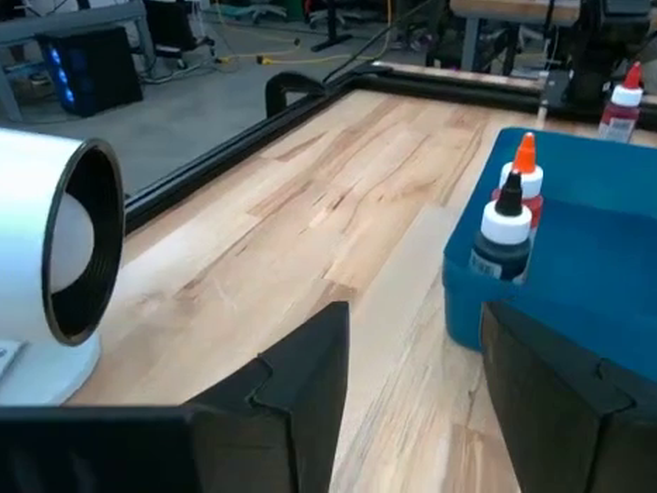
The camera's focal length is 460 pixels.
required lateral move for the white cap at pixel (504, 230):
right
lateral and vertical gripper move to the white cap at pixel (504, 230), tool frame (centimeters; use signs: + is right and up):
(6.1, -2.5)
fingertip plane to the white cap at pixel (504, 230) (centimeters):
14.8
